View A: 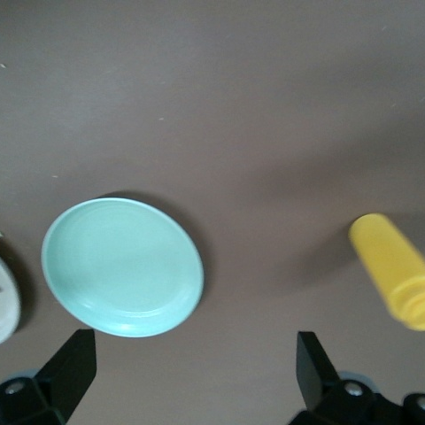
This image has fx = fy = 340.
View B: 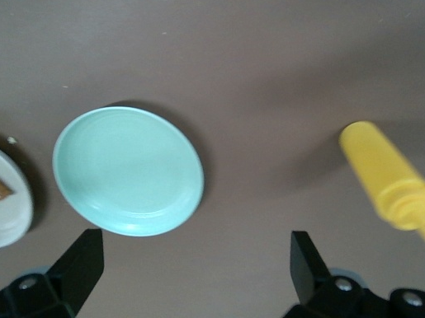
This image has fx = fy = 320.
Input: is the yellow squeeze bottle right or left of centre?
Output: right
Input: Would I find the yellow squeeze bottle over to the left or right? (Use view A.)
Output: right
